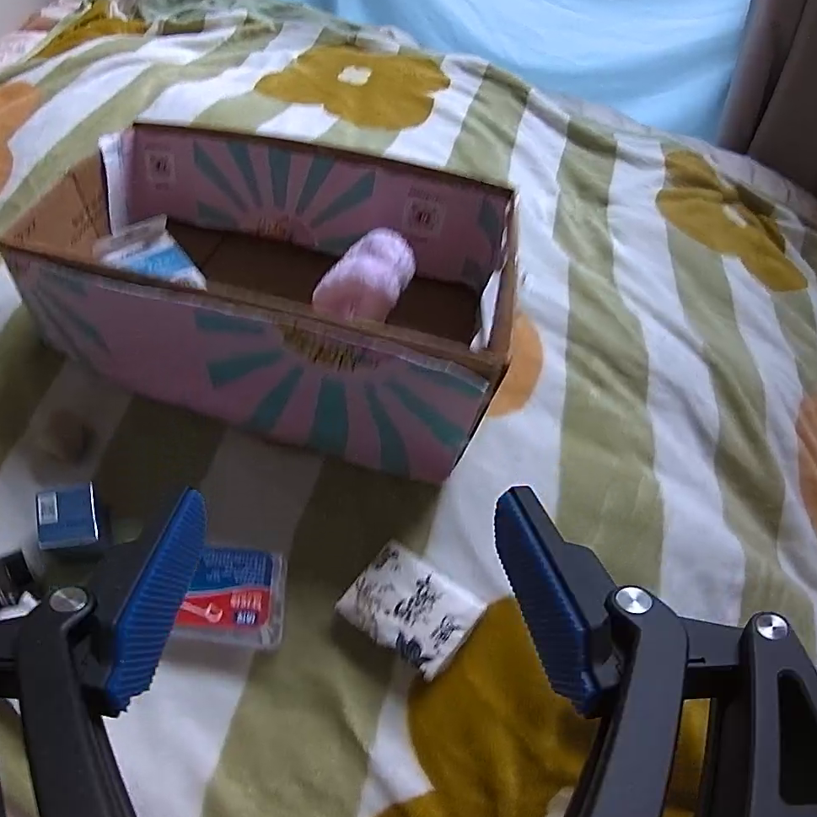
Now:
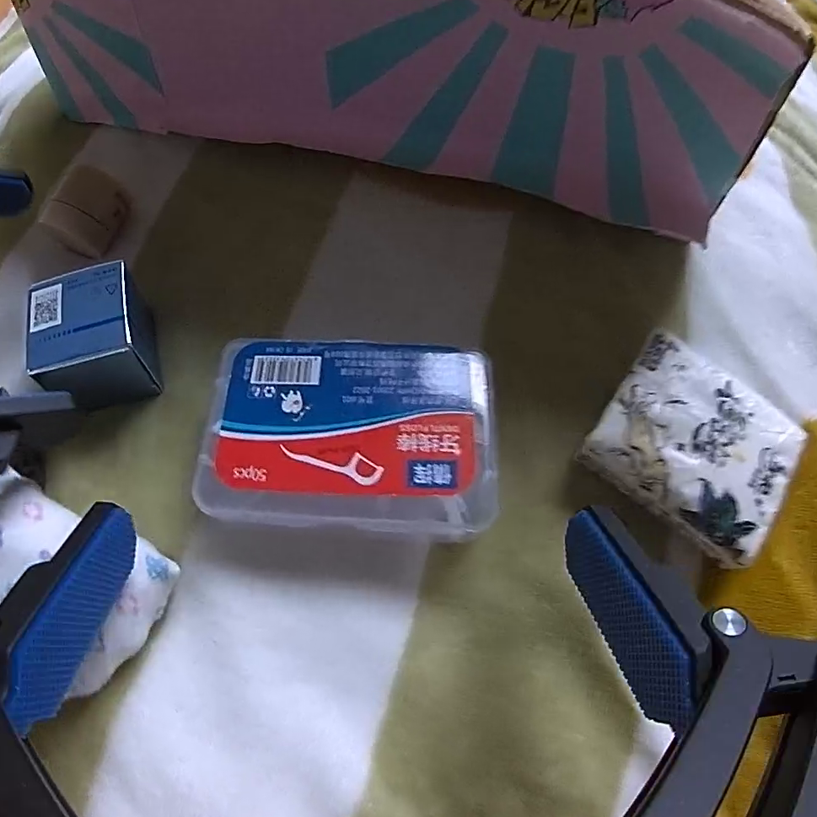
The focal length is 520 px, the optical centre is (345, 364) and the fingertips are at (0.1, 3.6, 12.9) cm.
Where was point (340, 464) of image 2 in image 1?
[201, 609]
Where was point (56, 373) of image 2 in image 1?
[56, 548]
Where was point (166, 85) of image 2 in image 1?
[112, 354]
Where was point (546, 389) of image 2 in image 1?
[325, 571]
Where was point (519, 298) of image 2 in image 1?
[317, 517]
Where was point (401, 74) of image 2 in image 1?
[248, 383]
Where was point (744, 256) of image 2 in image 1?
[490, 479]
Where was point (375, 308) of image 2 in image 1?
[233, 519]
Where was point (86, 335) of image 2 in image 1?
[72, 528]
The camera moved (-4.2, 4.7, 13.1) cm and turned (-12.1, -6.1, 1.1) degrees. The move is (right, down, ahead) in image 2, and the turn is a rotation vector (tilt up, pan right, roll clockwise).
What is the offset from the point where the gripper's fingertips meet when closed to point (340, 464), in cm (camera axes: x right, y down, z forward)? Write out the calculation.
In image 1: (201, 609)
Lens distortion: too large to triangulate
Estimated depth ≈ 12.6 cm
Right of the camera = (x − centre x) × depth / focal length = (340 − 345) × 12.6 / 520 = -0.1 cm
Down from the camera = (y − centre y) × depth / focal length = (464 − 364) × 12.6 / 520 = 2.4 cm
Offset = (right, down, depth) − fingertips = (-0.1, 2.4, 12.6) − (0.1, 3.6, 12.9) = (-0.2, -1.2, -0.3) cm
Would closing now pinch that exact spot? maybe
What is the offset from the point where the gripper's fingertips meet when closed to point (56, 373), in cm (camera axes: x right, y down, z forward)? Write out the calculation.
In image 1: (56, 548)
Lens distortion: too large to triangulate
Estimated depth ≈ 14.3 cm
Right of the camera ≈ -8.9 cm
Down from the camera ≈ 0.3 cm
Offset = (right, down, depth) − fingertips = (-8.9, 0.3, 14.3) − (0.1, 3.6, 12.9) = (-9.0, -3.3, 1.4) cm
Would closing now pinch that exact spot? no
